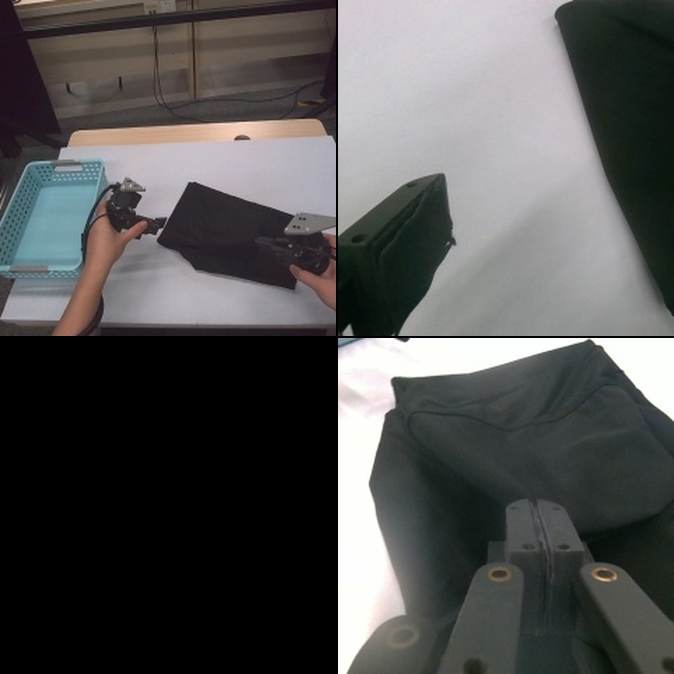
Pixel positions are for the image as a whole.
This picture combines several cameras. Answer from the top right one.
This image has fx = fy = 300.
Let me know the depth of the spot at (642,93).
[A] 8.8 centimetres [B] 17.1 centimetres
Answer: B
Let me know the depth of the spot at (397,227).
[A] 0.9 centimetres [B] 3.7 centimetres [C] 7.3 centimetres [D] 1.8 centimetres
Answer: C
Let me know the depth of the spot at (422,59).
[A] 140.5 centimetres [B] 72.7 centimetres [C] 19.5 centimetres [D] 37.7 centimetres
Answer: C
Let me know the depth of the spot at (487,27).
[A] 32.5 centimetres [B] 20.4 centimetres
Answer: B
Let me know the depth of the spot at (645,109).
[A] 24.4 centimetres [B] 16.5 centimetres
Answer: B
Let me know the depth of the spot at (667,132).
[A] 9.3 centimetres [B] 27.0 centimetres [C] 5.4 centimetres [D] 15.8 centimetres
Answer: D
